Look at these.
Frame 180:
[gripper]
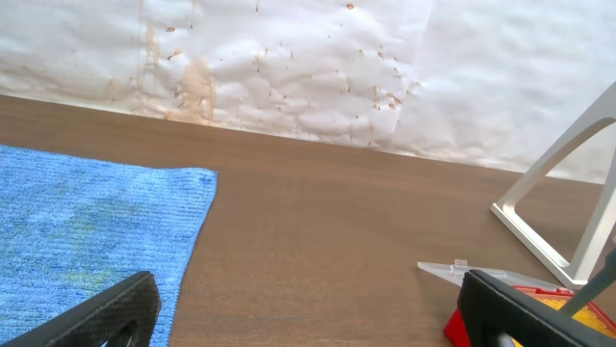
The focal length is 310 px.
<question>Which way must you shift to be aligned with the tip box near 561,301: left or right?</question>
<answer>Right</answer>
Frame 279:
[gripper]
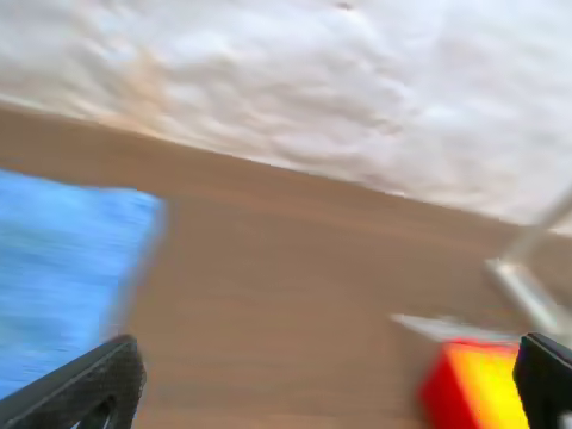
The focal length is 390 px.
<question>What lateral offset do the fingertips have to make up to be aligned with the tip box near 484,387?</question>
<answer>Right by 10.9 cm</answer>
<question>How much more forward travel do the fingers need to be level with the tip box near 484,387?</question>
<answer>Approximately 12.7 cm</answer>
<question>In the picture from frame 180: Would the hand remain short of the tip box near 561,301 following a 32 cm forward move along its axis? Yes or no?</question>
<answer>No</answer>
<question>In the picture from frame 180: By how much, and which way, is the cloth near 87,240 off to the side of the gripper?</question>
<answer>Left by 22.3 cm</answer>
